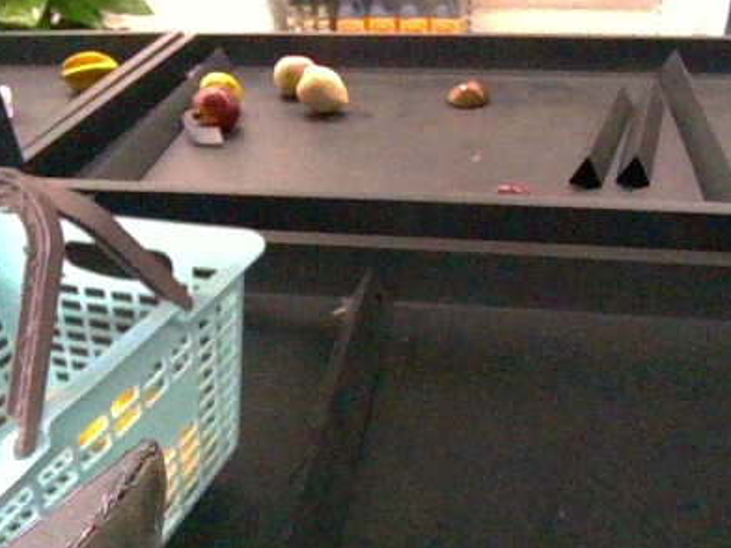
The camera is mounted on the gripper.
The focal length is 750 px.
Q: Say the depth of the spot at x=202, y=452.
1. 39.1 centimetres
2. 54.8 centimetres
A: 2. 54.8 centimetres
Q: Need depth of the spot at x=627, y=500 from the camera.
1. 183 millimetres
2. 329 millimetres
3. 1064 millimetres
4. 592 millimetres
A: 4. 592 millimetres
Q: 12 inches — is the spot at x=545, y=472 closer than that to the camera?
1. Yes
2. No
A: 2. No
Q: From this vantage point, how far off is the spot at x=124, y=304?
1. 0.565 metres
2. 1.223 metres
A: 1. 0.565 metres
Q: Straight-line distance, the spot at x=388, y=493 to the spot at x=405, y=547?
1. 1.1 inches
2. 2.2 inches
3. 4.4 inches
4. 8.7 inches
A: 2. 2.2 inches
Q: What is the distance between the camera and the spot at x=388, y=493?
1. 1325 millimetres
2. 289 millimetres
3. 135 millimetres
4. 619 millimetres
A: 4. 619 millimetres
